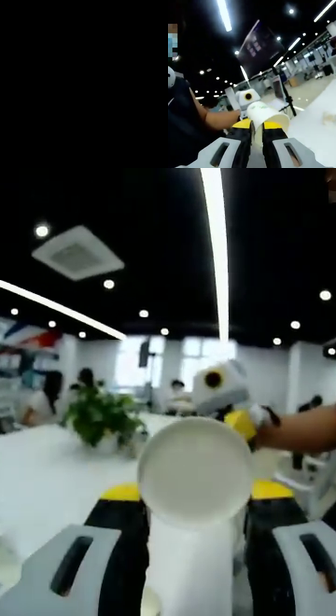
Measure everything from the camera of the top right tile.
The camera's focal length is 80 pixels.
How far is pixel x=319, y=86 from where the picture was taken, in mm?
That's 2507 millimeters.
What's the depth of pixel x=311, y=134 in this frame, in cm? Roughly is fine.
The depth is 26 centimeters.
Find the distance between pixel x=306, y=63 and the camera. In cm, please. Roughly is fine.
It's about 429 centimeters away.
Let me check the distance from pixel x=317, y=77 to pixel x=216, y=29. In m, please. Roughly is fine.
The distance is about 5.45 meters.
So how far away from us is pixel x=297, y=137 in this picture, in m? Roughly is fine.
I'd estimate 0.32 meters.
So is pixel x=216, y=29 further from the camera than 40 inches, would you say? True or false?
True
